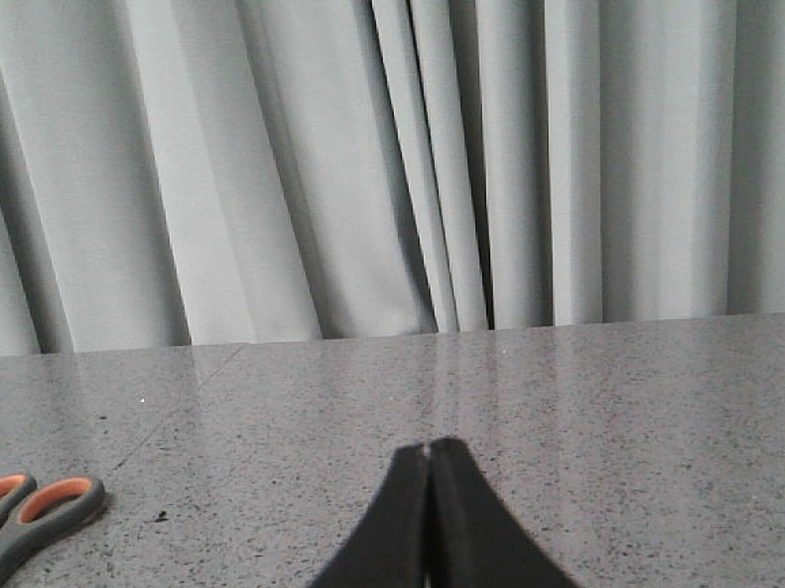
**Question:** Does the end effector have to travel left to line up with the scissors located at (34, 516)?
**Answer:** Yes.

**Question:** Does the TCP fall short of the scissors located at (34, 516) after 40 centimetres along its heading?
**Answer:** No.

